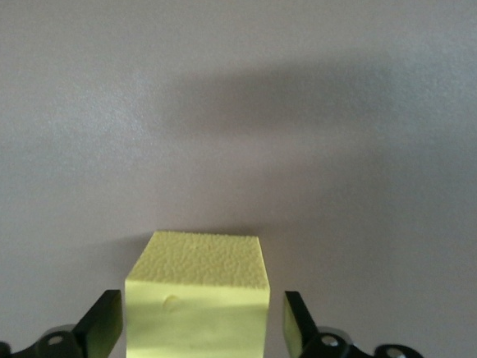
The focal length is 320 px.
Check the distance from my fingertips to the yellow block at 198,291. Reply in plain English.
Straight-line range from the fingertips to the yellow block at 198,291: 4.1 centimetres.
